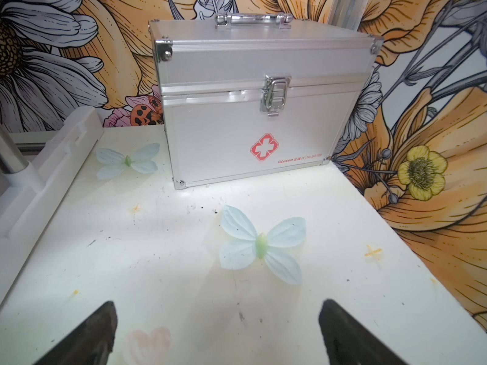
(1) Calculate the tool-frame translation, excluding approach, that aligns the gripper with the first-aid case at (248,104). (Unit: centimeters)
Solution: It's 3 centimeters to the right and 7 centimeters up.
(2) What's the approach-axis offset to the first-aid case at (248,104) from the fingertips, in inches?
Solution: 8 inches in the pointing direction.
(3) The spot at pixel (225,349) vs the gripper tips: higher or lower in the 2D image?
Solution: The spot at pixel (225,349) is lower in the 2D image.
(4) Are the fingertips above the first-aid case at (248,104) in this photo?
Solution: No.
